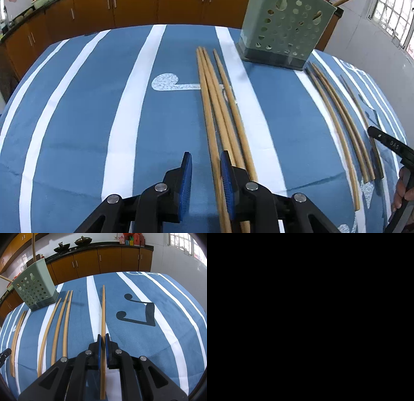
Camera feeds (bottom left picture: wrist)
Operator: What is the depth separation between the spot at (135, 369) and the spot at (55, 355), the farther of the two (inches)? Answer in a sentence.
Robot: The distance from the camera to the spot at (55, 355) exceeds that to the spot at (135, 369) by 2.0 in.
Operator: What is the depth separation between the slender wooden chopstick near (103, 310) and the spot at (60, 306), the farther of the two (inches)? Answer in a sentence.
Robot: The distance from the camera to the spot at (60, 306) exceeds that to the slender wooden chopstick near (103, 310) by 1.2 in.
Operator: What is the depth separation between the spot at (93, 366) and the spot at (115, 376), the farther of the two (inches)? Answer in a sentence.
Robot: The distance from the camera to the spot at (115, 376) exceeds that to the spot at (93, 366) by 1.1 in.
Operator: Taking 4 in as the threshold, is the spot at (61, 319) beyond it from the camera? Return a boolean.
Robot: True
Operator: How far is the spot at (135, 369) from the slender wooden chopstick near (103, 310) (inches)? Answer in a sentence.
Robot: The spot at (135, 369) and the slender wooden chopstick near (103, 310) are 5.1 in apart.
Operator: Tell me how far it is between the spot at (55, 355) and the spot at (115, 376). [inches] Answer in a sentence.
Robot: The distance from the spot at (55, 355) to the spot at (115, 376) is 4.3 in.
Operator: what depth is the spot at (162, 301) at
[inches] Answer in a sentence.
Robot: The distance from the camera to the spot at (162, 301) is 7.0 in.
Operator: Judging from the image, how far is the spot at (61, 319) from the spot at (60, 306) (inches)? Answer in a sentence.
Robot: The straight-line distance between the spot at (61, 319) and the spot at (60, 306) is 2.1 in.
